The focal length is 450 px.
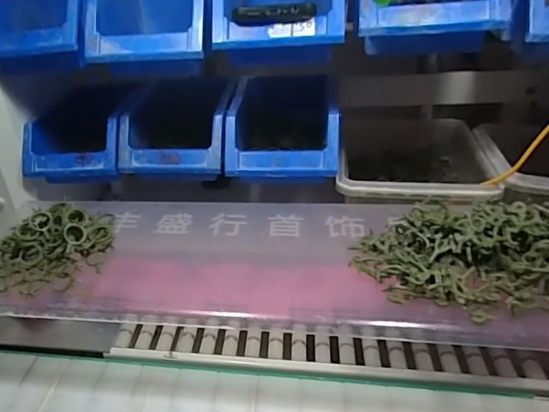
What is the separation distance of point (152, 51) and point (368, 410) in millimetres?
384

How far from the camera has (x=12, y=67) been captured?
0.494 meters

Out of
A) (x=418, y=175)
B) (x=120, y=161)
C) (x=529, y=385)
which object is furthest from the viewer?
(x=418, y=175)

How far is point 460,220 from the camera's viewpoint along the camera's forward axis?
399 mm

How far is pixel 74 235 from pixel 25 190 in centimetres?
17.7

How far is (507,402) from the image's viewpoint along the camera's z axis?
40.4cm

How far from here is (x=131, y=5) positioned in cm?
53.5

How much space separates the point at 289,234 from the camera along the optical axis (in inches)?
17.75

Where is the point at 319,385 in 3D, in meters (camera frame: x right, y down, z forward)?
(0.039, 0.161, 0.410)

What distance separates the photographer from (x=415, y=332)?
348 mm

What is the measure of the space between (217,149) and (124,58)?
13.5 cm

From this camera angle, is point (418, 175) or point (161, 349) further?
point (418, 175)

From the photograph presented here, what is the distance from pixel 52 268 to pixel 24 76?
261 mm

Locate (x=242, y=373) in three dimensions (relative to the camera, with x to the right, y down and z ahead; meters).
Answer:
(-0.031, 0.159, 0.425)

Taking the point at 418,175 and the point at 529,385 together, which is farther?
the point at 418,175

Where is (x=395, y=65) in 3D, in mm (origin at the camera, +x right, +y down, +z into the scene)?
(151, -179, 611)

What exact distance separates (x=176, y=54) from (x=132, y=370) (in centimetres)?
31.0

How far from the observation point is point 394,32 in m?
0.422

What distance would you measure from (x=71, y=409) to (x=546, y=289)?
0.407m

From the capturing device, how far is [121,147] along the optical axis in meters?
0.509

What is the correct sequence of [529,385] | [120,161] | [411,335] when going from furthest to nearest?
1. [120,161]
2. [529,385]
3. [411,335]

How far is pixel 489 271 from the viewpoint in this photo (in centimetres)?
38.8

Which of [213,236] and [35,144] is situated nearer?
[213,236]
